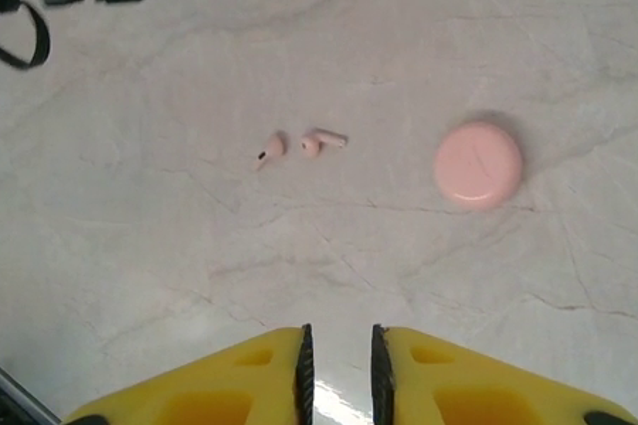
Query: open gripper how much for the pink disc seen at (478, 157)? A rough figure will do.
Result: Roughly 47 millimeters.
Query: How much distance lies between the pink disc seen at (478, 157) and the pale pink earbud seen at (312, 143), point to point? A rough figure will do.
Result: Roughly 116 millimeters.
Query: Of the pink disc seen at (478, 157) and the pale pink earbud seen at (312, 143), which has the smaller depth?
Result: The pink disc.
